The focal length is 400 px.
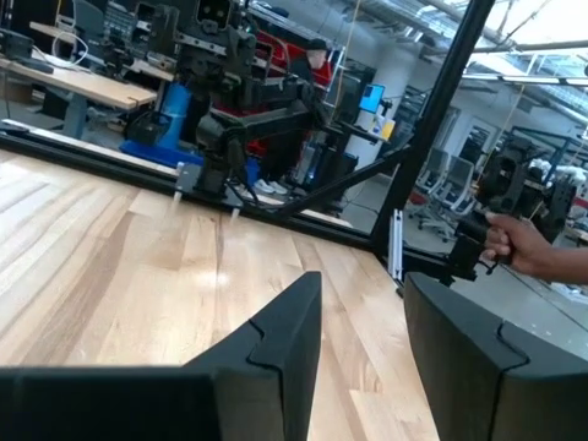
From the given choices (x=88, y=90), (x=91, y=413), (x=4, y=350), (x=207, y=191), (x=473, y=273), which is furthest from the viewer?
(x=88, y=90)

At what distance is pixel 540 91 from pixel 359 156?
7.732 ft

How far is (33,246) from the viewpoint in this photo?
44.2cm

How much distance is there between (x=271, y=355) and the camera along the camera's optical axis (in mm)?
62

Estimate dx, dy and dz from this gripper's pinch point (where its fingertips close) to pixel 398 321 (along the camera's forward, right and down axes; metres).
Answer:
(0.469, 0.136, 0.130)

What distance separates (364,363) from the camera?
17.54 inches

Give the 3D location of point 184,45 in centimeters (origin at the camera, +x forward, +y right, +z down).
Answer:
(54.5, -14.5, -23.3)

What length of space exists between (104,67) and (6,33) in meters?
0.70

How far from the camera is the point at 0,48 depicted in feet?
5.48

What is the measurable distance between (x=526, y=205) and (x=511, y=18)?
3615 mm

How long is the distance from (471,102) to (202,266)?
4585 millimetres

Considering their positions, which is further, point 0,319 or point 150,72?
point 150,72

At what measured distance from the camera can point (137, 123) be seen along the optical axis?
206.3cm

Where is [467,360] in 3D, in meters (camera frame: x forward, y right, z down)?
(0.066, 0.030, 0.024)

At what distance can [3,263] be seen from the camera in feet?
1.31

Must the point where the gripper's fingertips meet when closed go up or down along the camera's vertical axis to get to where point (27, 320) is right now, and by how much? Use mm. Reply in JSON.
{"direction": "down", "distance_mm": 62}

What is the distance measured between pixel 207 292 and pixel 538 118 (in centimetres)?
479.4

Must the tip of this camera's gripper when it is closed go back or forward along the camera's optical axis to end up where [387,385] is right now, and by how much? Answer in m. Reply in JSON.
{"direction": "forward", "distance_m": 0.314}

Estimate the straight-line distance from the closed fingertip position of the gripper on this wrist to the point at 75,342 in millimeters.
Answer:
313

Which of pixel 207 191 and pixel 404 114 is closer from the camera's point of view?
pixel 207 191

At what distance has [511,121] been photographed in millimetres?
4233

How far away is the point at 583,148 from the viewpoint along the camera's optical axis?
13.270 feet

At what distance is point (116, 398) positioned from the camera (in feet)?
0.12

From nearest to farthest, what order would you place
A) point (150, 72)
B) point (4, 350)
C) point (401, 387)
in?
1. point (4, 350)
2. point (401, 387)
3. point (150, 72)

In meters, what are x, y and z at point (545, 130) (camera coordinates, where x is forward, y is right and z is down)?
(4.147, 2.785, -0.998)

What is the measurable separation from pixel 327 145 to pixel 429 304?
11.634 ft

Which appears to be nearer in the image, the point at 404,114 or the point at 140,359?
the point at 140,359
